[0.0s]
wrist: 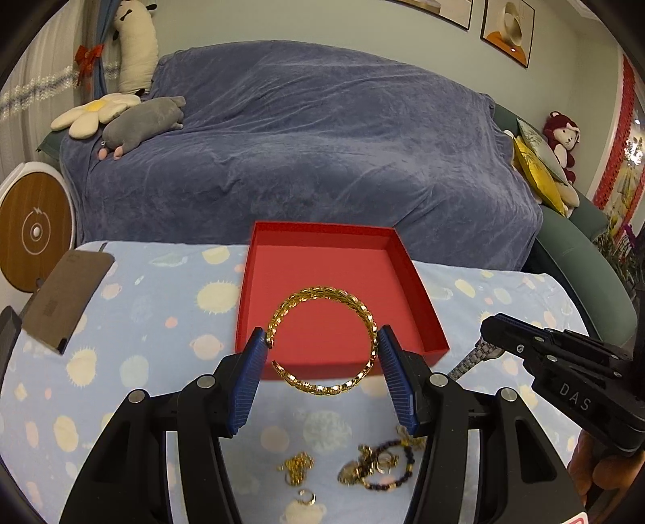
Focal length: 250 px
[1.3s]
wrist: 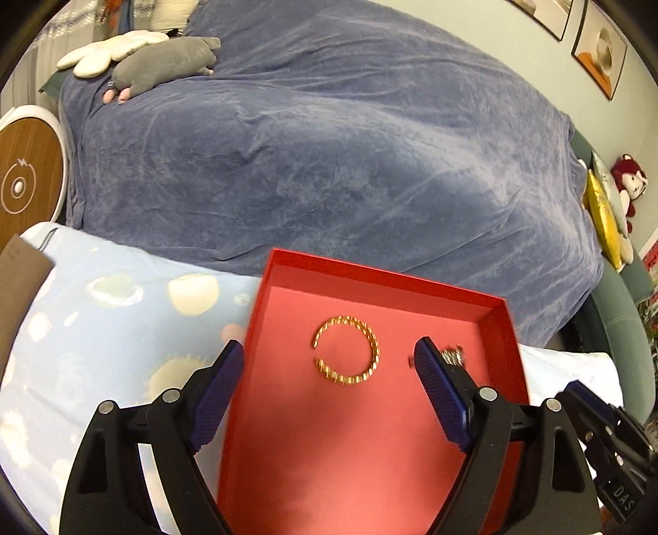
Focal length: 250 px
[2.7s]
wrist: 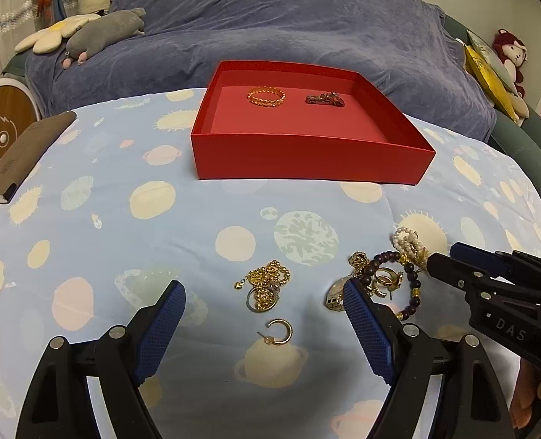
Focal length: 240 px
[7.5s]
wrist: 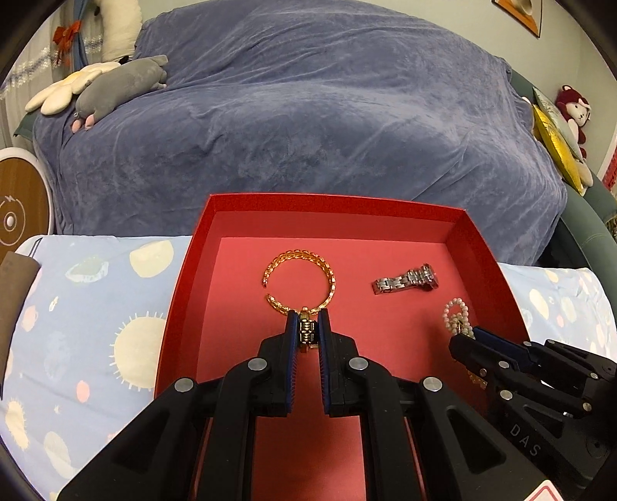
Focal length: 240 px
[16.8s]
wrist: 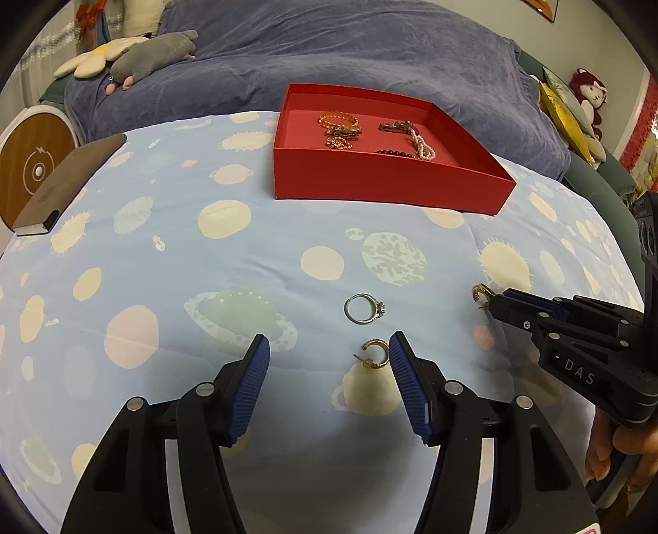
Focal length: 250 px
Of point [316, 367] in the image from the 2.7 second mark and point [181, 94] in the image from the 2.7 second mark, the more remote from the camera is point [181, 94] in the image from the 2.7 second mark.
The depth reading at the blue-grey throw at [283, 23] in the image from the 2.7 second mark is 788 mm.
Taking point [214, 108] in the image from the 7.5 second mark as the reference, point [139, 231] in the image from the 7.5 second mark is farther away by 161 mm.
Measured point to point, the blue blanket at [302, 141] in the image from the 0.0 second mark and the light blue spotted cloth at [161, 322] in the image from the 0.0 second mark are 807 mm apart.
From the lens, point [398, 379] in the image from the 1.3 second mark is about 202 mm away.
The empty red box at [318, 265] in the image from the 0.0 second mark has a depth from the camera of 402 mm.
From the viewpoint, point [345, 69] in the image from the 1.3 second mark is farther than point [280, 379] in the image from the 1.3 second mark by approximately 484 mm.
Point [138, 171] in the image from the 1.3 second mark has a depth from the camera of 540 mm.
